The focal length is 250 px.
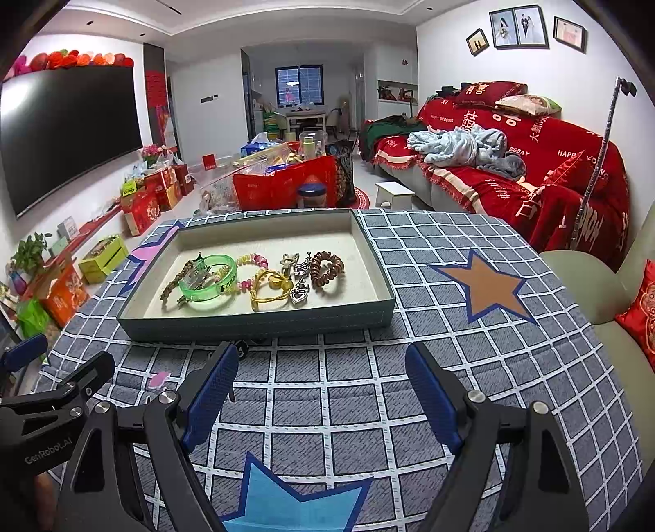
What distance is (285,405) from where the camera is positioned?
177 mm

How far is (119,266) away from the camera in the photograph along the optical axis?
0.353 m

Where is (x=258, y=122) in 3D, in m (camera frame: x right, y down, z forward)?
(-1.441, -3.634, 4.898)

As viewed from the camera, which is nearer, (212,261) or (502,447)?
(502,447)

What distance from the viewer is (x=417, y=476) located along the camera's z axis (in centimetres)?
12.4

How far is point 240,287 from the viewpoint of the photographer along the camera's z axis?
0.282 meters

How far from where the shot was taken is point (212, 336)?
223 millimetres

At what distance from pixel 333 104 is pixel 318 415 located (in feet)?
21.038

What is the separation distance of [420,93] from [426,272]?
12.096 ft

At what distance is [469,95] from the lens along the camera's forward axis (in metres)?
1.401

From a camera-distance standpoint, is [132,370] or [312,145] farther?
[312,145]

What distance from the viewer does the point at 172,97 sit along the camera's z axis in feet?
10.211

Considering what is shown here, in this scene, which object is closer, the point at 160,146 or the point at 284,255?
the point at 284,255

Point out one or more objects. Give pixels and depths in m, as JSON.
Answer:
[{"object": "checked desk", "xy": [470, 348], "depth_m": 0.206}, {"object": "tray", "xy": [262, 319], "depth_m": 0.214}]

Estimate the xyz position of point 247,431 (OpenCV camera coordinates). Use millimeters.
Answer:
(-55, 114, 159)

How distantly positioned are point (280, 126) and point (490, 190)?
5.638 m

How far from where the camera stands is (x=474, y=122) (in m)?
1.487

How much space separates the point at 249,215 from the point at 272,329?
30.1 cm
